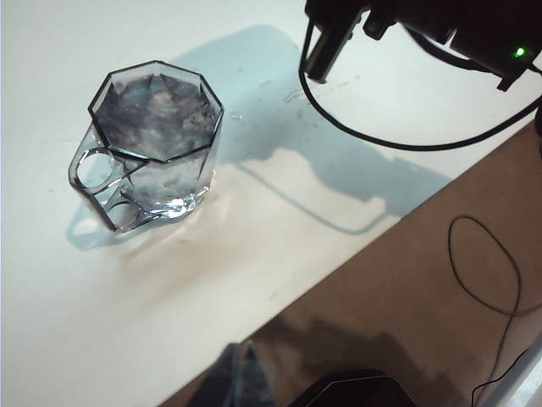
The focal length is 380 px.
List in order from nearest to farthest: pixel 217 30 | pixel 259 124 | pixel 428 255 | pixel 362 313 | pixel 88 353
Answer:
pixel 88 353, pixel 259 124, pixel 217 30, pixel 362 313, pixel 428 255

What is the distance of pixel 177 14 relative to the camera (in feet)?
1.405

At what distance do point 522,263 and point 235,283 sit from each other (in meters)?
1.330

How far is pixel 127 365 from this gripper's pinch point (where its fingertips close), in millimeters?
208

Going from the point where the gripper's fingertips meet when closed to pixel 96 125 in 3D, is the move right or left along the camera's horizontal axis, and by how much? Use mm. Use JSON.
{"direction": "left", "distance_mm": 99}

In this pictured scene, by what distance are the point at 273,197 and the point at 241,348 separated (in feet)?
0.433

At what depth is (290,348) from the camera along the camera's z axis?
1030mm

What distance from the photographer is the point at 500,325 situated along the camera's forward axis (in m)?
1.196

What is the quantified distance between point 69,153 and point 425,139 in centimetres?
35.2

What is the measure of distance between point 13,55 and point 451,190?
1347 millimetres

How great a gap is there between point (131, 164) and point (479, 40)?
0.223 metres

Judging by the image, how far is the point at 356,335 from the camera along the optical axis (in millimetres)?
1083

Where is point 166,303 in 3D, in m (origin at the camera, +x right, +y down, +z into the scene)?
(-0.084, 0.074, 0.289)

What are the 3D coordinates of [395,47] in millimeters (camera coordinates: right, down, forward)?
(147, -197, 484)

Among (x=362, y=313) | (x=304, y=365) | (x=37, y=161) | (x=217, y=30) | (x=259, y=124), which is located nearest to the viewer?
(x=37, y=161)

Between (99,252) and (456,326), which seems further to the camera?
(456,326)

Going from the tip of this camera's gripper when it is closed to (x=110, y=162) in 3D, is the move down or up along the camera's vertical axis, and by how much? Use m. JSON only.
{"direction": "up", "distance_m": 0.064}

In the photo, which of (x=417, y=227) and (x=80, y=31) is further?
(x=417, y=227)

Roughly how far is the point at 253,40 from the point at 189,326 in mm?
316

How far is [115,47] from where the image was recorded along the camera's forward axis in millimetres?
389

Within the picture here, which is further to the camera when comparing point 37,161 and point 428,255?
point 428,255

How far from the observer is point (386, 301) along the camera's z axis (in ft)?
3.759

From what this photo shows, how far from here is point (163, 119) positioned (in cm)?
28.6

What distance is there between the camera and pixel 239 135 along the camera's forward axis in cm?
37.3

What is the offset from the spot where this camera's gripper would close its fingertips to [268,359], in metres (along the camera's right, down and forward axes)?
(-0.017, 0.368, 0.913)

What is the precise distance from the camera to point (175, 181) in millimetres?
270

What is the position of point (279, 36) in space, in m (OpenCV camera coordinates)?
(0.001, -0.195, 0.448)
